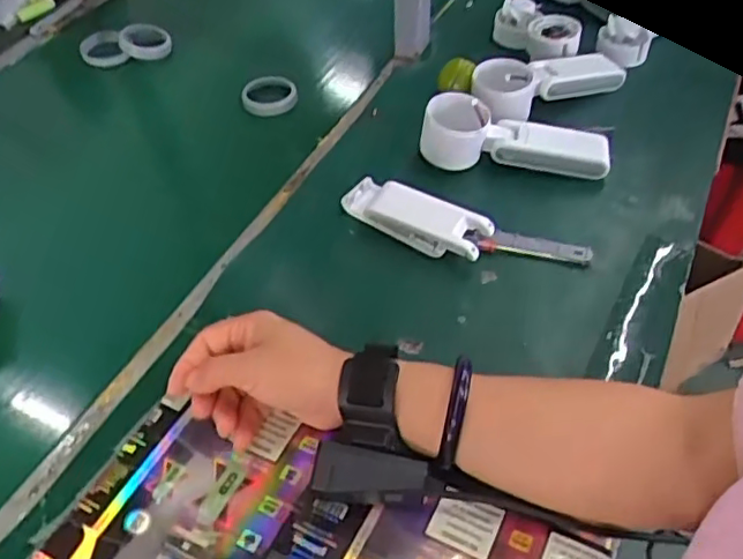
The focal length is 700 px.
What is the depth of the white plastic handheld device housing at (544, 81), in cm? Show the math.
Edge pixels: (470, 91), (624, 84)
Actual span ≈ 14.8 cm
Apparent span = √((624 - 470)² + (91 - 84)²) = 154 px
Depth = focal length × actual span / apparent span = 700 × 14.8 / 154 = 67.3 cm
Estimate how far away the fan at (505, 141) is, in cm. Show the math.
Edge pixels: (420, 129), (608, 142)
Actual span ≈ 17.3 cm
Apparent span = √((608 - 420)² + (142 - 129)²) = 188 px
Depth = focal length × actual span / apparent span = 700 × 17.3 / 188 = 64.4 cm
